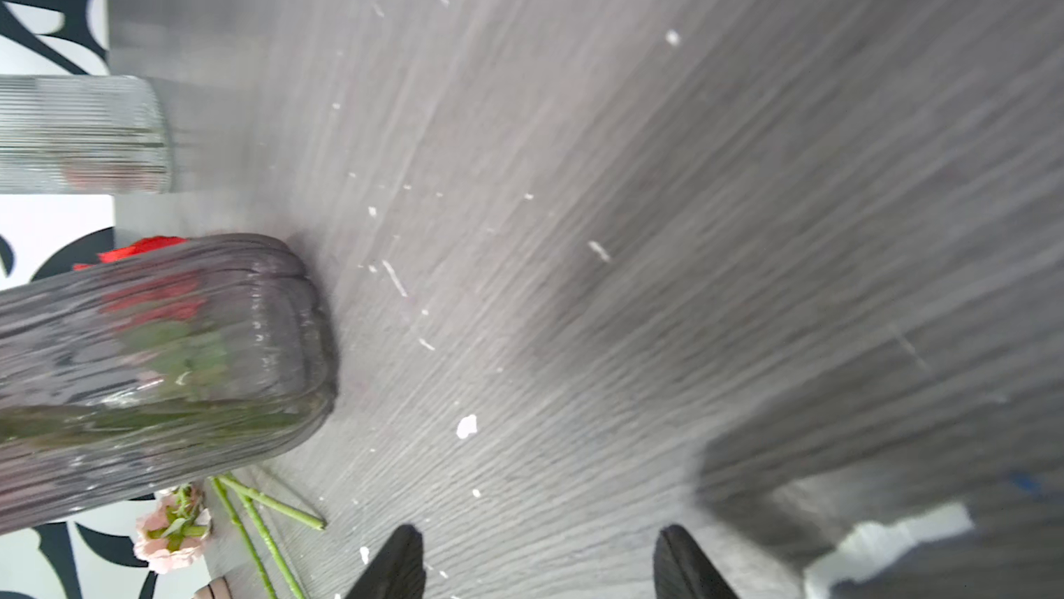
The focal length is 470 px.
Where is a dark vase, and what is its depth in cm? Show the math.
Pixel: (93, 386)
Endpoints: (68, 274), (129, 496)
Size in pixels = √((129 - 68)² + (496 - 274)²) = 230 px
True size ≈ 8.2 cm
Distance = focal length × true size / size in pixels = 470 × 8.2 / 230 = 16.8 cm
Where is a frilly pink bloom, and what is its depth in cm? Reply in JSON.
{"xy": [168, 552], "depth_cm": 53.6}
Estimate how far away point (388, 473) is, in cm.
20.1
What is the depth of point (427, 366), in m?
0.16
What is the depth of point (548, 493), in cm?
13.2
